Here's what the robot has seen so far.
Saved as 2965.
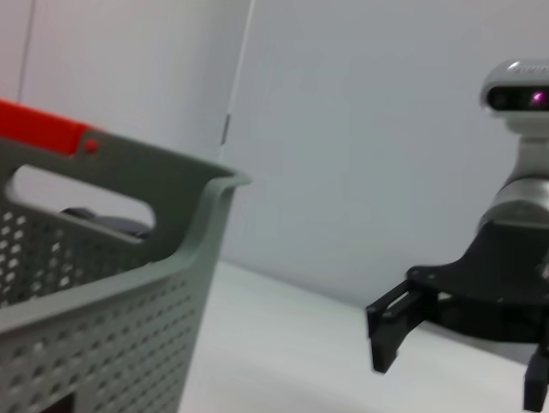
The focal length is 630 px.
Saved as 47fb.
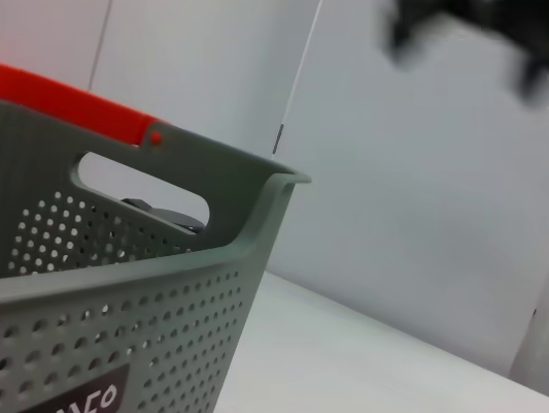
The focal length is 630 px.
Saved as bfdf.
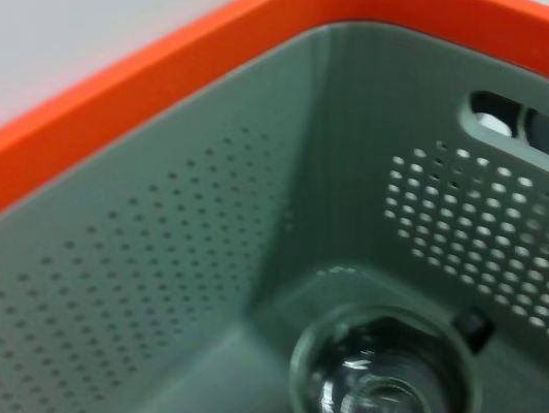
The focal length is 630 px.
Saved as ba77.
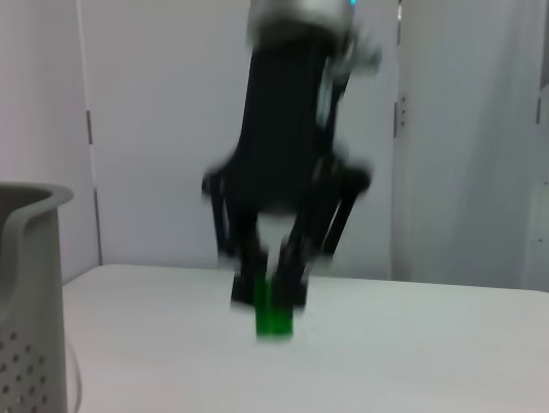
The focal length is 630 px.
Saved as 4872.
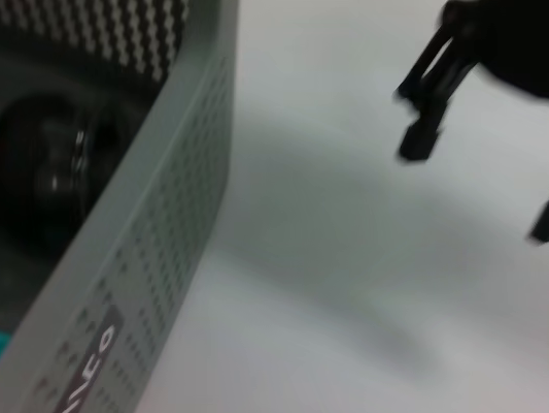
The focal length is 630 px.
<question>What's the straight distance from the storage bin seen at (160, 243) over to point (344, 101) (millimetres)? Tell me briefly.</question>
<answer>Close to 200 mm.</answer>
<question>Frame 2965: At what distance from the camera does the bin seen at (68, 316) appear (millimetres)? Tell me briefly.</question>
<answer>213 mm, roughly.</answer>
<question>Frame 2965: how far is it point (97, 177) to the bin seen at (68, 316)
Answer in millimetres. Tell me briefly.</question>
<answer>Straight line: 201 mm.</answer>
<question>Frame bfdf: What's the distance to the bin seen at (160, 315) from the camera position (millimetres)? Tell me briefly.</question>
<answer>Roughly 305 mm.</answer>
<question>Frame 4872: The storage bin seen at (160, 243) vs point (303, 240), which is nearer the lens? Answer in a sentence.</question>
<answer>The storage bin seen at (160, 243) is the nearer one.</answer>
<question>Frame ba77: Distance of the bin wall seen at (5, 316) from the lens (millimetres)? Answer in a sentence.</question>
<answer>Its depth is about 250 mm.</answer>
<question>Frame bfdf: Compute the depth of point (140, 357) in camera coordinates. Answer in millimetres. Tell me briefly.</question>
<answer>Roughly 311 mm.</answer>
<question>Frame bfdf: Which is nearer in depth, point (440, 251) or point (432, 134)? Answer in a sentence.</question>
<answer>Point (432, 134) sits closer.</answer>
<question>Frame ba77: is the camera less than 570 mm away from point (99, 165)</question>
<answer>Nope</answer>
